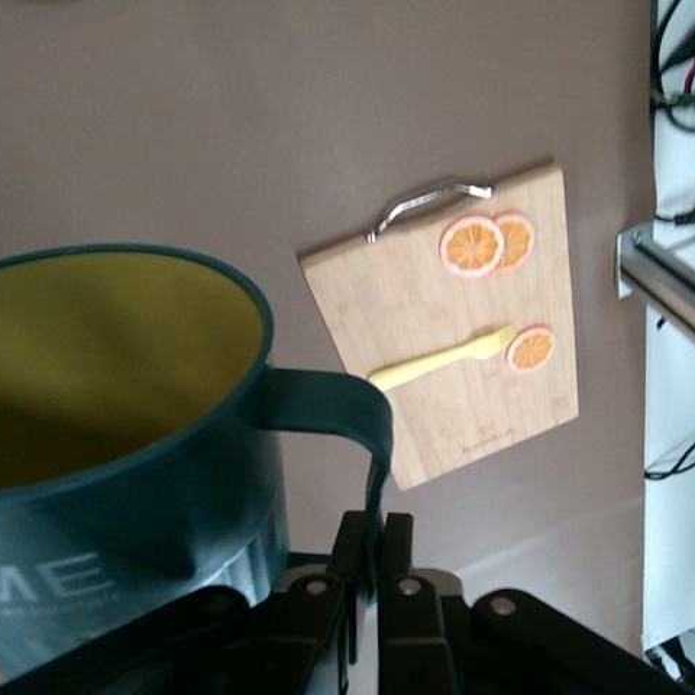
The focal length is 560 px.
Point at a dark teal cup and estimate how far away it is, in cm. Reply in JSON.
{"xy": [115, 398], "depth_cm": 16.0}
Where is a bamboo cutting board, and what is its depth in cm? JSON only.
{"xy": [393, 304], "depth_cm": 51.2}
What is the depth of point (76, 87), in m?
0.356
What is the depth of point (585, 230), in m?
0.546
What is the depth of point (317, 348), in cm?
53.4
